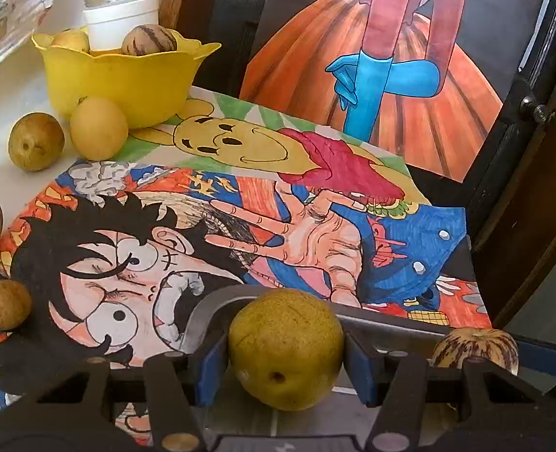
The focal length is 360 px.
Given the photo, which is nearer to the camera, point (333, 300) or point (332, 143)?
point (333, 300)

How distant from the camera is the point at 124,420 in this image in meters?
0.131

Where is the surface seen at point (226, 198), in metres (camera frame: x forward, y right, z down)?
(0.288, -0.041, -0.022)

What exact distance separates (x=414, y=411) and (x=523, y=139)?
947 mm

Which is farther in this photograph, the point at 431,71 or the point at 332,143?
the point at 431,71

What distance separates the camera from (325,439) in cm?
5.7

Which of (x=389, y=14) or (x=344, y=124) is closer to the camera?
(x=389, y=14)

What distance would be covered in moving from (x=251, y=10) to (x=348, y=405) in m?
0.694

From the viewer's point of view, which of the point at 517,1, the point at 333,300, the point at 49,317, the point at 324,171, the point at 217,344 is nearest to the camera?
the point at 217,344

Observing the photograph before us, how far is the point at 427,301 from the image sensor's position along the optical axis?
0.820 ft

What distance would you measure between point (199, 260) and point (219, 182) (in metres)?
0.089

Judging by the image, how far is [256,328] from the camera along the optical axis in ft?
0.431

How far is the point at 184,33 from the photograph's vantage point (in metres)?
0.500

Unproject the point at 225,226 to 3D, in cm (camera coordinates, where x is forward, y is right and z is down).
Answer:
(26.7, -3.9, 0.1)

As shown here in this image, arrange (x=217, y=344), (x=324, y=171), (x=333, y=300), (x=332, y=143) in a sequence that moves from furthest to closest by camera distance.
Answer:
(x=332, y=143) → (x=324, y=171) → (x=333, y=300) → (x=217, y=344)

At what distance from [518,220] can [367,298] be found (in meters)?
0.754

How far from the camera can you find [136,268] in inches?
8.22

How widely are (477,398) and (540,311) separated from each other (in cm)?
77.9

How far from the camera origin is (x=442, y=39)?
632mm

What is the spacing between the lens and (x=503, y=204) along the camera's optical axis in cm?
82.5

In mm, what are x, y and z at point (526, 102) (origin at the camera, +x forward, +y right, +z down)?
(685, 604, -317)

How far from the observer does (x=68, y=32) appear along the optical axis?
30.3 centimetres

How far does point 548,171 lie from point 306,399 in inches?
33.79
